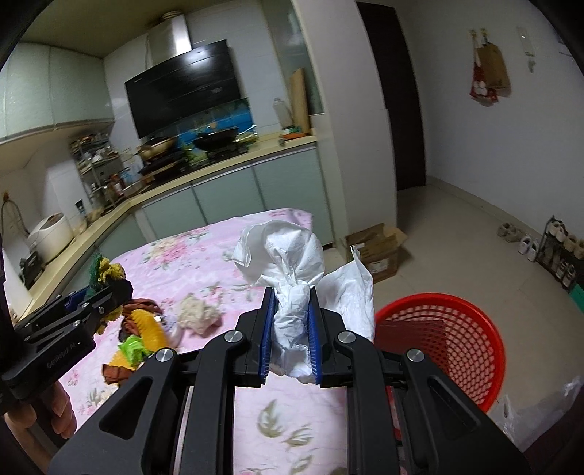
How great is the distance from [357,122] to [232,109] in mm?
1027

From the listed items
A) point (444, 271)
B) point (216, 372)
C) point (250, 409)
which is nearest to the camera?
point (216, 372)

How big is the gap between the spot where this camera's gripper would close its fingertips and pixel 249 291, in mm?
224

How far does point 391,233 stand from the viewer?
1.15 meters

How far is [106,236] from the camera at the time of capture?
836mm

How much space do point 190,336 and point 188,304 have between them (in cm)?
5.0

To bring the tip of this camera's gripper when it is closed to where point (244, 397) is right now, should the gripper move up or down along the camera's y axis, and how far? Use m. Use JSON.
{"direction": "down", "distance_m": 0.134}

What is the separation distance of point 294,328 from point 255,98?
1.77m

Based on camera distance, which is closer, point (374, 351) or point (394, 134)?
point (374, 351)

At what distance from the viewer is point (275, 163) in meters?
1.19

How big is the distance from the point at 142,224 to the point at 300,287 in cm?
142.9

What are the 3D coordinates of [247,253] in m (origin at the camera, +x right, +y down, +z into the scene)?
(-0.024, 0.008, 0.126)

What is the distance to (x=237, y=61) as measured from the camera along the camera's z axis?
4.143 ft

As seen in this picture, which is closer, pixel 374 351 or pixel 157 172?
pixel 374 351

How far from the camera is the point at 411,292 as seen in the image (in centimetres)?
104.1

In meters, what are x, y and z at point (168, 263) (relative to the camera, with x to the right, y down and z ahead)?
(-0.296, 0.057, 0.488)

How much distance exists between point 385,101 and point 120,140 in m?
2.34

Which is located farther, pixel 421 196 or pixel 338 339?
pixel 421 196

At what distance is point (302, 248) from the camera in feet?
0.38

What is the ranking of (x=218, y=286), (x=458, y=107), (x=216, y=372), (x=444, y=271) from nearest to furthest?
(x=216, y=372), (x=218, y=286), (x=444, y=271), (x=458, y=107)

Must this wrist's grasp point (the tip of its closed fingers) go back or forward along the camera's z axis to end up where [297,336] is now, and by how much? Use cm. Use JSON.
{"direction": "back", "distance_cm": 3.5}

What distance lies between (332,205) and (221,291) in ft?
3.46

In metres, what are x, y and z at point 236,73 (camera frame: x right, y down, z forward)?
(-0.379, -1.182, 1.237)

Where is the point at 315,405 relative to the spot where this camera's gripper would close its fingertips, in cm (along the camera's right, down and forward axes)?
(2.4, 12.5, 4.8)

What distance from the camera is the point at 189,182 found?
1153 mm

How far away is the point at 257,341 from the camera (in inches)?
2.99

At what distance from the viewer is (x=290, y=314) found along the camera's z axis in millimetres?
98
